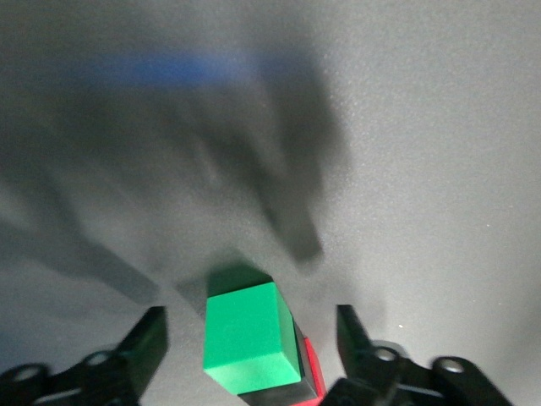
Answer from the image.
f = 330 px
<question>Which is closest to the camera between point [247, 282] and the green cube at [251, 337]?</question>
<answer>the green cube at [251, 337]</answer>
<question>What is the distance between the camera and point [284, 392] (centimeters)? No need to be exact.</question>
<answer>~15 cm</answer>
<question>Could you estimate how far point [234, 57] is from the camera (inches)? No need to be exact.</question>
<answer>~4 in</answer>
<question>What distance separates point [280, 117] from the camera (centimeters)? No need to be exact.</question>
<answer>~11 cm</answer>
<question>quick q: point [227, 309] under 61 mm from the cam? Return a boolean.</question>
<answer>false</answer>
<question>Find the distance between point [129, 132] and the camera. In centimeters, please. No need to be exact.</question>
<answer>~10 cm</answer>
